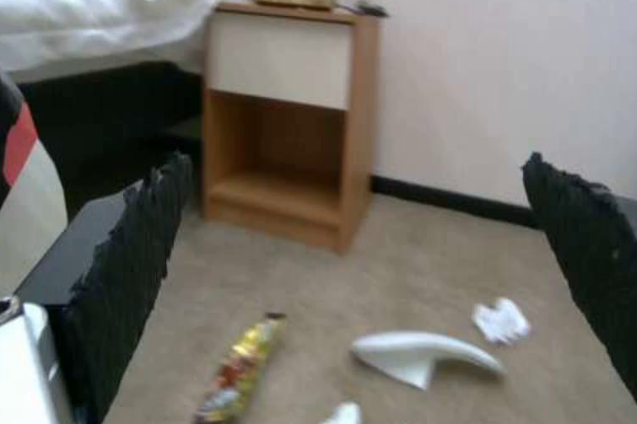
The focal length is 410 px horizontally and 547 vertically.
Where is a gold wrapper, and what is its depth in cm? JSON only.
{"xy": [238, 375], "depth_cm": 64.3}
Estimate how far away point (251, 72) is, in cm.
97.9
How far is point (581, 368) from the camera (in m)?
0.734
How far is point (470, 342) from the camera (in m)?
0.774
